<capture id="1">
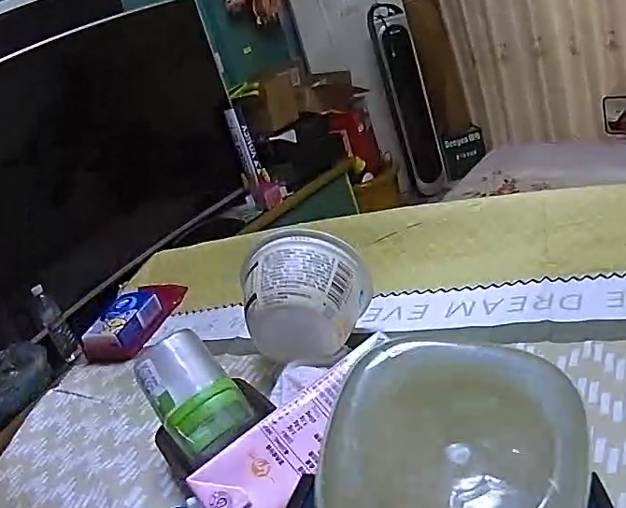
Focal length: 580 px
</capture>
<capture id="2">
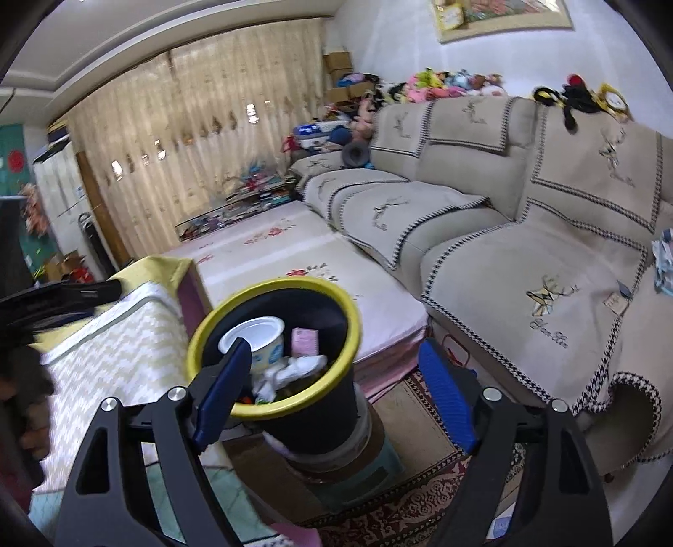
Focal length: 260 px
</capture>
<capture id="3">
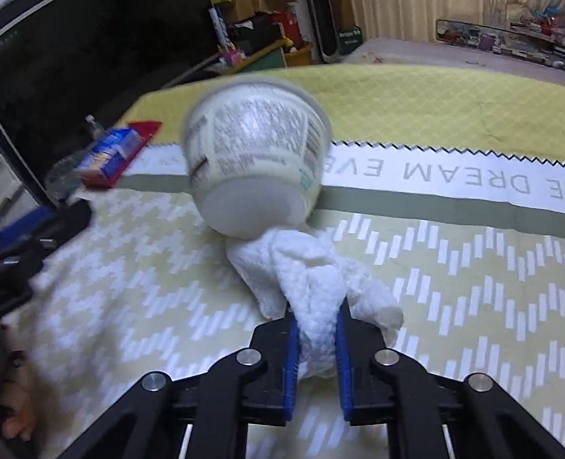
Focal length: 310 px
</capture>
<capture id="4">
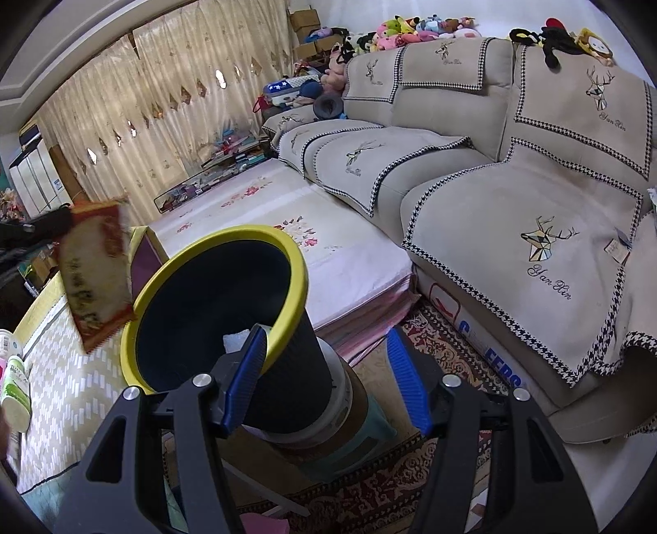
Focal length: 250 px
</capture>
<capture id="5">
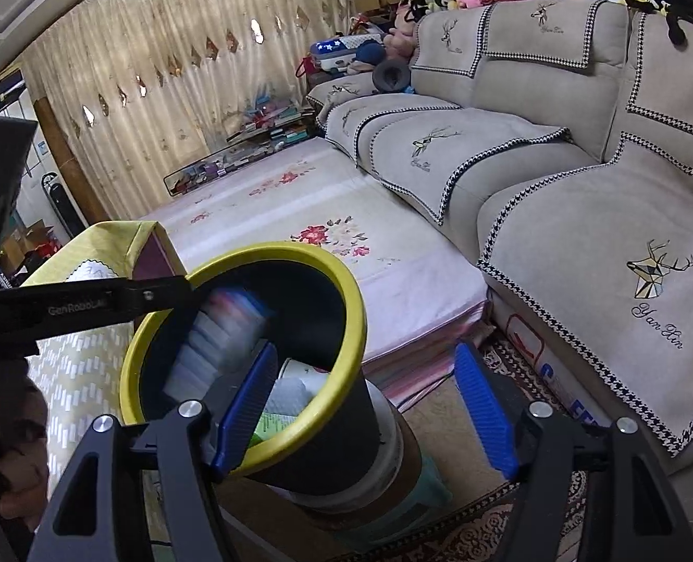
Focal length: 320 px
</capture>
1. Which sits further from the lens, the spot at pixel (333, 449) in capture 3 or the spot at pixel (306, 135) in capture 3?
The spot at pixel (306, 135) in capture 3
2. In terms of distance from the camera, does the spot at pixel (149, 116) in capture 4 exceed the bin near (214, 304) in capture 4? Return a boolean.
True
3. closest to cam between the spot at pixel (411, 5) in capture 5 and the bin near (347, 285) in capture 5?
The bin near (347, 285) in capture 5
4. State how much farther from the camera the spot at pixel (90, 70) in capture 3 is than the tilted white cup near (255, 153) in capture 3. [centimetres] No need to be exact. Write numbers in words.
One hundred nine centimetres
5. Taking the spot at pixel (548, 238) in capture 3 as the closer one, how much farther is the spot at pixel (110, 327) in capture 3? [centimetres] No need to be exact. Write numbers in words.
Five centimetres
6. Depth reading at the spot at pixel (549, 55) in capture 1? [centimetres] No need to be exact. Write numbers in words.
Two hundred sixty-seven centimetres
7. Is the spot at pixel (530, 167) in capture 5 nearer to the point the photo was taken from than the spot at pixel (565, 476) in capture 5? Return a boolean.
False
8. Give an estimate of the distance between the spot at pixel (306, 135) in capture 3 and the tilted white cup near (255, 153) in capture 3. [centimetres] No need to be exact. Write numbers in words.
Three centimetres
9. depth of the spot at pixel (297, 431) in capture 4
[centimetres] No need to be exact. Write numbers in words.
Thirty-four centimetres
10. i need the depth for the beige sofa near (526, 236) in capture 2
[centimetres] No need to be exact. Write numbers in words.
Seventy-two centimetres
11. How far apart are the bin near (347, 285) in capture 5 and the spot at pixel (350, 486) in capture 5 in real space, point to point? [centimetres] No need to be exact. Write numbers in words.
Twenty-nine centimetres
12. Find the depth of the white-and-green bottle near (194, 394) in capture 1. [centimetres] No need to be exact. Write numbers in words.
Thirty-two centimetres
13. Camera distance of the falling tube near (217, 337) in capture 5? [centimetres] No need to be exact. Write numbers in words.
Thirty-three centimetres
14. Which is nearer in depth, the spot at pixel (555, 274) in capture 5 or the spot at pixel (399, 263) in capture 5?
The spot at pixel (555, 274) in capture 5
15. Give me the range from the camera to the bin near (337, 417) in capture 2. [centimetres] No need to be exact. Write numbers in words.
Thirty-five centimetres
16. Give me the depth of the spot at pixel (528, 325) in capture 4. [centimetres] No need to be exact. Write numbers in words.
Thirty-eight centimetres
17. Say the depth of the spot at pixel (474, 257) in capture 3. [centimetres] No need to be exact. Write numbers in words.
Fourteen centimetres
